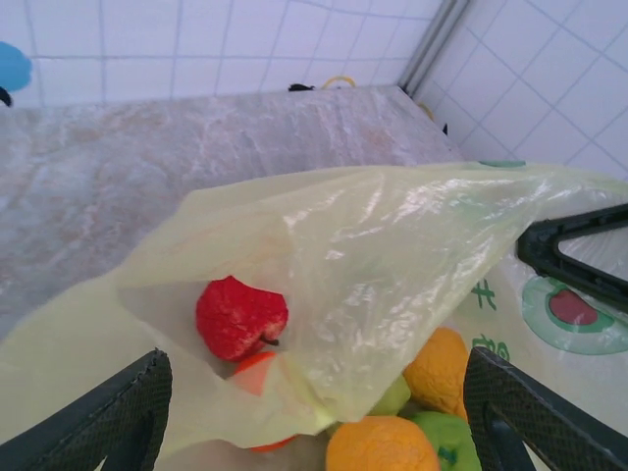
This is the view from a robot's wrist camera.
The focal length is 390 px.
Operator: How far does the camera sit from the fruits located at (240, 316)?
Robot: It's roughly 27 cm from the lens.
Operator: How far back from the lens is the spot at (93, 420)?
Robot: Approximately 6 cm.
